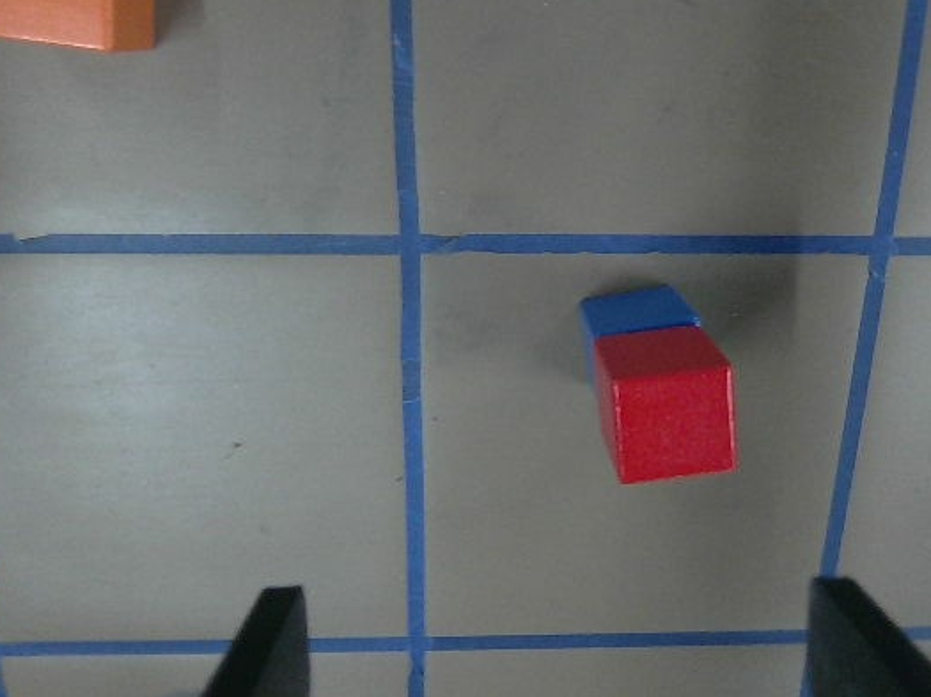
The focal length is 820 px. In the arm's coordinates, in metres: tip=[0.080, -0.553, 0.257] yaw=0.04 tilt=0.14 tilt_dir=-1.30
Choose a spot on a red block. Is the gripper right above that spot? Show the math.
Red block: pixel (662, 382)
Where the gripper would land: (498, 291)
Error right in the picture ≈ 0.061 m
Error up in the picture ≈ -0.016 m
Picture right, in the arm's axes = (cos(yaw), sin(yaw)) = (cos(0.04), sin(0.04)) = (0.999, 0.040)
Picture up, in the arm's axes = (-sin(yaw), cos(yaw)) = (-0.040, 0.999)
Move = error right × picture right + error up × picture up = 0.061 × (0.999, 0.040) + (-0.016) × (-0.040, 0.999) = (0.062, -0.014) m
Goal = tip + move = (0.080, -0.553) + (0.062, -0.014) = (0.142, -0.567) m
Length of the move = √(0.062² + (-0.014)²) = 0.064 m
Lined up (within 0.02 m)? 0.064 ≥ 0.02, so no
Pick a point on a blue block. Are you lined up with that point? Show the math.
Blue block: pixel (655, 307)
Where the gripper would land: (498, 291)
Error right in the picture ≈ 0.074 m
Error up in the picture ≈ -0.003 m
Picture right, in the arm's axes = (cos(yaw), sin(yaw)) = (cos(0.04), sin(0.04)) = (0.999, 0.040)
Picture up, in the arm's axes = (-sin(yaw), cos(yaw)) = (-0.040, 0.999)
Move = error right × picture right + error up × picture up = 0.074 × (0.999, 0.040) + (-0.003) × (-0.040, 0.999) = (0.074, 0.000) m
Goal = tip + move = (0.080, -0.553) + (0.074, 0.000) = (0.154, -0.553) m
Length of the move = √(0.074² + 0.000²) = 0.074 m
Lined up (within 0.02 m)? 0.074 ≥ 0.02, so no
